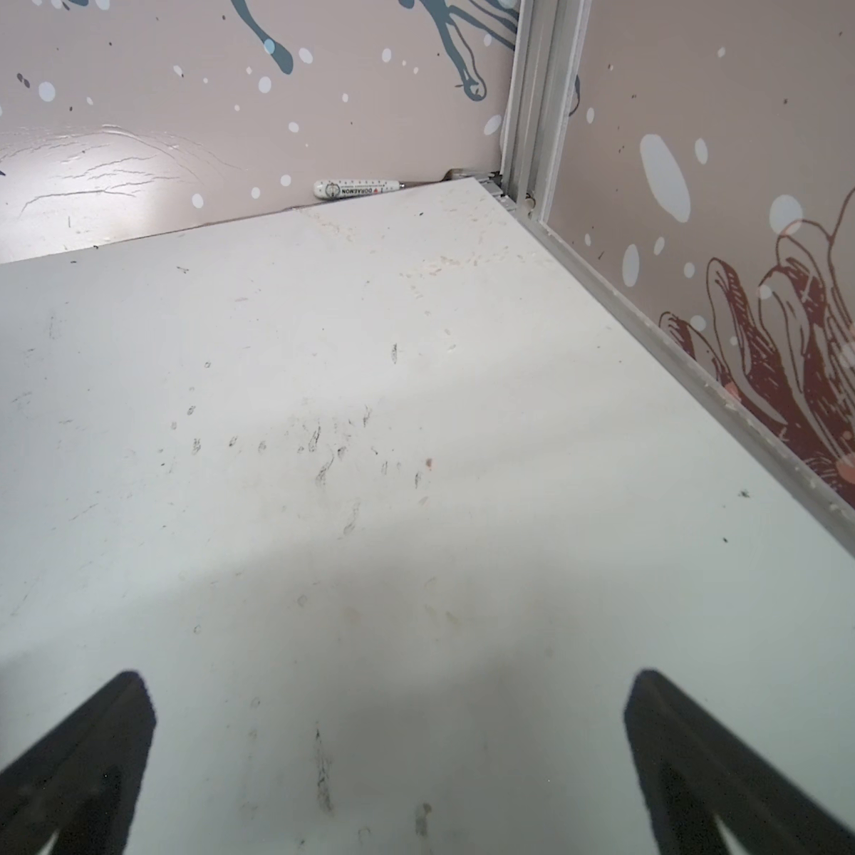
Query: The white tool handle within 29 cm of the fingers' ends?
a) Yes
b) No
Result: b
